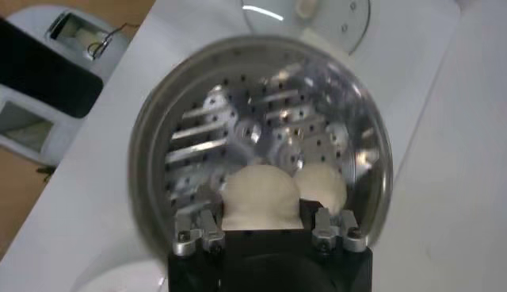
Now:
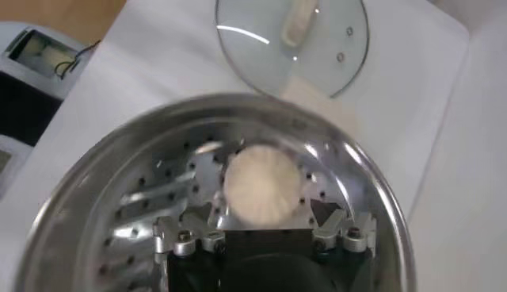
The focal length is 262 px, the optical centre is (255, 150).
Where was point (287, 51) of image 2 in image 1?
[299, 22]
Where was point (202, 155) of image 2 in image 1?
[237, 90]
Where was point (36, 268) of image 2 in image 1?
[137, 146]
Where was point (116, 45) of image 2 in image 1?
[160, 16]
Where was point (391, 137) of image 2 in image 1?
[388, 97]
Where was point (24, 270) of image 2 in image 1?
[133, 144]
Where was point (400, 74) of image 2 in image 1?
[397, 44]
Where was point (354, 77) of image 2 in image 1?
[356, 45]
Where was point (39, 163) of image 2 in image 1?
[102, 109]
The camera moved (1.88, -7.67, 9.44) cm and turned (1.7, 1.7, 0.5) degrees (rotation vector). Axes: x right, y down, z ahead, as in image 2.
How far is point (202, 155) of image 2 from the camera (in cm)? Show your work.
Match in image 1: (237, 90)
Lens distortion: small
With the camera's turn undone = (237, 90) rotated by (-1.7, -1.7, -0.5) degrees = (229, 98)
Shift in y = 98 - 155 = -57 px
Pixels from centre = 98 - 150 = -52 px
Depth = (focal length * move down - pixels from centre * move ahead) / shift = (262 * (-7.67) - (-52) * 9.44) / (-57) = (-2009.54 - (-490.88)) / (-57) = -1518.66 / (-57) = 26.6 cm
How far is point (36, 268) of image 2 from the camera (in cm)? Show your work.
Match in image 1: (137, 146)
Lens distortion: small
With the camera's turn undone = (137, 146) rotated by (-1.7, -1.7, -0.5) degrees = (128, 155)
Shift in y = 155 - 268 = -113 px
Pixels from centre = 155 - 150 = 5 px
Depth = (focal length * move down - pixels from centre * move ahead) / shift = (262 * (-7.67) - 5 * 9.44) / (-113) = (-2009.54 - 47.2) / (-113) = -2056.74 / (-113) = 18.2 cm
